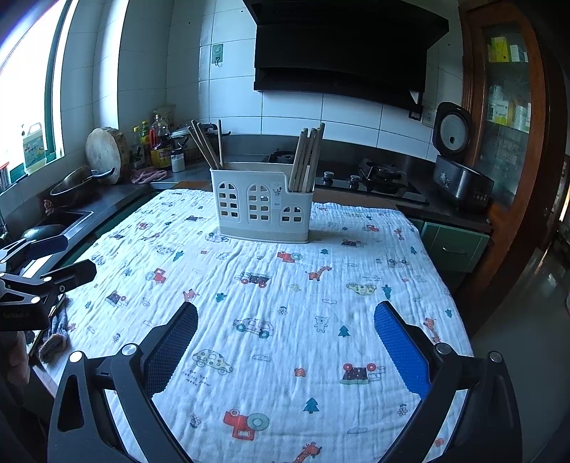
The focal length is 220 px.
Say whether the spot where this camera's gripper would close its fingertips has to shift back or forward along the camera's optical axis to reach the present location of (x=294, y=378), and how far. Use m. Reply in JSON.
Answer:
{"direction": "forward", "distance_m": 0.086}

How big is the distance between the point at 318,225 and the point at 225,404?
0.410 m

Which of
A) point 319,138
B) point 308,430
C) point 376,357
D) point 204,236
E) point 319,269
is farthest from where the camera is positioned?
point 204,236

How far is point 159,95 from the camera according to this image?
972 millimetres

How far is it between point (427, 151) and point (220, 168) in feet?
4.023

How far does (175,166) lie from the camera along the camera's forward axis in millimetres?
903

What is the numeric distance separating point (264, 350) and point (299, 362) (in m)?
0.044

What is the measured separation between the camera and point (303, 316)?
0.955 ft

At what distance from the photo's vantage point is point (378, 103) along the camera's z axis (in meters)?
0.940

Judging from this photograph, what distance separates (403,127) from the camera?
98.0 cm

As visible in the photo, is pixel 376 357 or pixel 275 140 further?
pixel 275 140

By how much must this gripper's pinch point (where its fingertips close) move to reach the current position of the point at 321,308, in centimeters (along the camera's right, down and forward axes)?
(5.2, 5.8, 17.4)

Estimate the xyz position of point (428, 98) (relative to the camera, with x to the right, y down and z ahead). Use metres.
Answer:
(0.817, -0.819, 0.836)

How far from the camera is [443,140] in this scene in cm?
81.8

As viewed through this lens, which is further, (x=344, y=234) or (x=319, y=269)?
(x=344, y=234)

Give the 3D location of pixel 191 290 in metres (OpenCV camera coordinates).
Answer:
(-0.146, 0.075, 0.320)

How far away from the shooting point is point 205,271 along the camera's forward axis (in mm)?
355

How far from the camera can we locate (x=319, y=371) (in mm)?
222

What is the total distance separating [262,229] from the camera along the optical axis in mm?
431

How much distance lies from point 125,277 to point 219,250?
196 mm

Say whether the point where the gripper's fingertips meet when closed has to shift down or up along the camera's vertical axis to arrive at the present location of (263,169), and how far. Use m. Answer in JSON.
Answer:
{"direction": "up", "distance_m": 0.184}

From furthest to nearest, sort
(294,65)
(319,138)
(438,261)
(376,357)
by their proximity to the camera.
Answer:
(294,65), (438,261), (319,138), (376,357)

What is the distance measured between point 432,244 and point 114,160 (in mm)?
1403

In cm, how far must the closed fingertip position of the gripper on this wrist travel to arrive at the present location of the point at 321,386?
15.2

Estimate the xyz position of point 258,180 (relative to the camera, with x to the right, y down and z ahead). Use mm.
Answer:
(-44, -109, 374)

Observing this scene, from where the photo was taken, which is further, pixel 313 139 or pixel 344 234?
pixel 344 234

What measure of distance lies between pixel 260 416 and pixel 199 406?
6.7 cm
